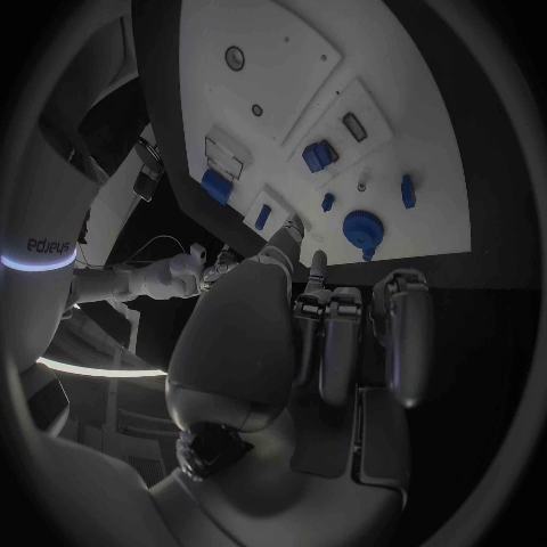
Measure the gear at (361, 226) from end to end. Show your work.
Physical size ≈ 5.7 cm
Endpoints: (350, 212), (377, 246)
Size in the image = √((377 - 350)² + (246 - 212)²) = 43 px
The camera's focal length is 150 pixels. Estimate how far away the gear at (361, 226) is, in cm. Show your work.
Distance from the camera = focal length × physical size / size in the image = 150 × 5.7 / 43 = 19.9 cm
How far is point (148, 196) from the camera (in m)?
1.03
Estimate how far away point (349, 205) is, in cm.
18.9
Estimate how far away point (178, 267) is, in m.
0.35
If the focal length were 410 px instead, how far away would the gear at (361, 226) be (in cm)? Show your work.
Distance from the camera = focal length × physical size / size in the image = 410 × 5.7 / 43 = 54.3 cm
